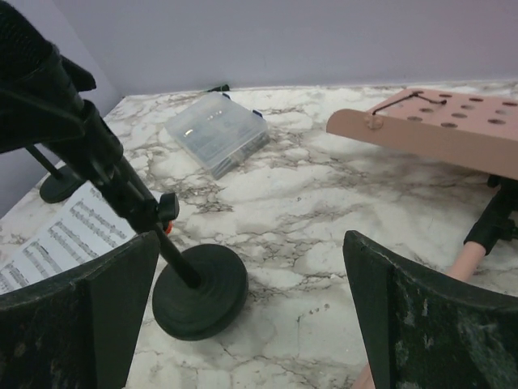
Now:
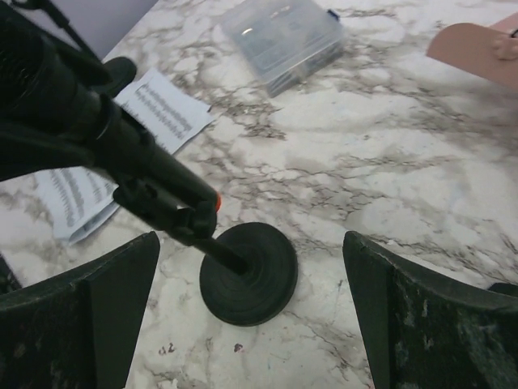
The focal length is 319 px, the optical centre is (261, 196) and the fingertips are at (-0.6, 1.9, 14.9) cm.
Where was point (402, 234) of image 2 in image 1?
[340, 268]
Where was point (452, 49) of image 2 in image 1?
[341, 126]
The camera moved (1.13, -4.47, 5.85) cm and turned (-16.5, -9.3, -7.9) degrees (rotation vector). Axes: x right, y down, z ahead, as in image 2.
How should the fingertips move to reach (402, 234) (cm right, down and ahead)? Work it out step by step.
Same point in image 1: (340, 268)
Lens distortion: small
Without the rotation = (340, 268) rotated by (16.5, 9.3, 7.9) degrees = (390, 190)
Parallax in y = 190 - 234 = -44 px
Pixels from centre = 190 - 196 = -6 px
Depth = (focal length * move down - pixels from centre * move ahead) / parallax = (319 * (-4.47) - (-6) * 5.85) / (-44) = (-1425.93 - (-35.1)) / (-44) = -1390.83 / (-44) = 31.6 cm
Right of the camera = (x - centre x) * depth / focal length = (402 - 261) * 31.6 / 319 = 14.0 cm
Down from the camera = (y - centre y) * depth / focal length = (234 - 196) * 31.6 / 319 = 3.8 cm
Offset = (right, down, depth) - fingertips = (14.0, 3.8, 31.6) - (-0.6, 1.9, 14.9) = (14.6, 1.9, 16.7) cm
Between the fingers? no
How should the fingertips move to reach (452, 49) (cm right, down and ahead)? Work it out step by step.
Same point in image 1: (341, 126)
Lens distortion: small, but the shift is too small to rely on once the turn is undone
Depth by eye ≈ 26.6 cm
Right of the camera ≈ 16.2 cm
Down from the camera ≈ -12.5 cm
Offset = (right, down, depth) - fingertips = (16.2, -12.5, 26.6) - (-0.6, 1.9, 14.9) = (16.8, -14.4, 11.7) cm
Between the fingers? no
